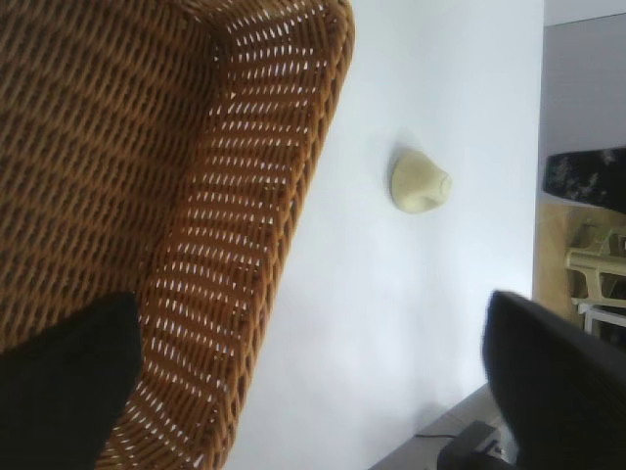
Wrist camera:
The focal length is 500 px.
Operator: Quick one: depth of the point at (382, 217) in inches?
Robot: 18.5
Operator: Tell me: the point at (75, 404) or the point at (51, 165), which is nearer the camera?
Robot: point at (75, 404)
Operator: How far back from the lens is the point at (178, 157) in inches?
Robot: 12.0
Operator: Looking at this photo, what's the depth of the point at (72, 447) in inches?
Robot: 3.7
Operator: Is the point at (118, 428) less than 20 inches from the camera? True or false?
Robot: True.
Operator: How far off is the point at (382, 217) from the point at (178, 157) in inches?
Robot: 8.8
